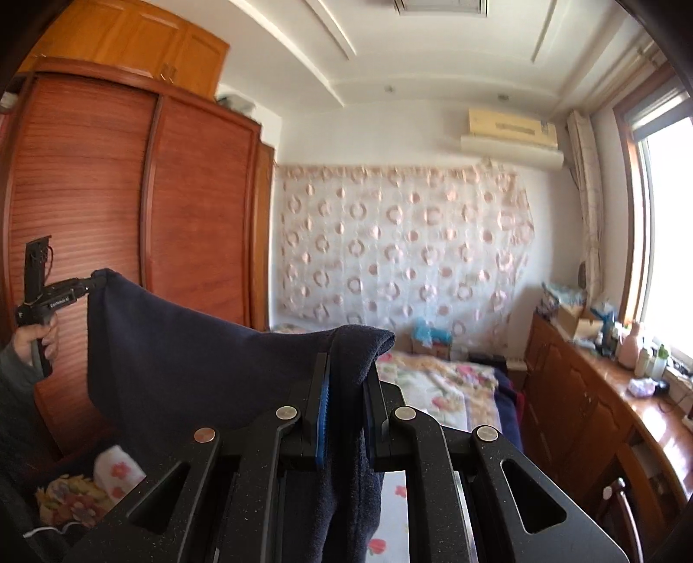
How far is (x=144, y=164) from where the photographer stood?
31.99 inches

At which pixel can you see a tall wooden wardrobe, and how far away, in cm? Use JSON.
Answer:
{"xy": [130, 208], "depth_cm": 80.5}

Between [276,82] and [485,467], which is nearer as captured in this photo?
[485,467]

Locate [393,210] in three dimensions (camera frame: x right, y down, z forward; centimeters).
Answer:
(41.4, -68.9, 208.6)

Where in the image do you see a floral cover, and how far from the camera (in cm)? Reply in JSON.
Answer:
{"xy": [437, 385], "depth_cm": 120.7}

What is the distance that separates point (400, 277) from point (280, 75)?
200.6cm

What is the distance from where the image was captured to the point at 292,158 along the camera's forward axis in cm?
226.5

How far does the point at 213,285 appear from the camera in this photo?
1353mm

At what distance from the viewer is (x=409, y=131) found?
1.92 meters

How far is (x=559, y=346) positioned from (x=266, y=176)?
2.49m

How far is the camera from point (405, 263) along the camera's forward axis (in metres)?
2.14

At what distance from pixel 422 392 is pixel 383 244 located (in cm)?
133.4

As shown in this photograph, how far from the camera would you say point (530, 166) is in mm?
1642

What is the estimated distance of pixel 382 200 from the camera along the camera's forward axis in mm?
2096

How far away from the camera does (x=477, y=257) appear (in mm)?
1939

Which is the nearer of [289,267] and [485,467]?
[485,467]

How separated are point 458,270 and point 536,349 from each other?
0.89 m

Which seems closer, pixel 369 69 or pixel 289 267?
pixel 369 69

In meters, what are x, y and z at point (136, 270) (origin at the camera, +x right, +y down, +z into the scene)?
(-0.879, -0.104, 0.891)

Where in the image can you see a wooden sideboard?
(615,406)
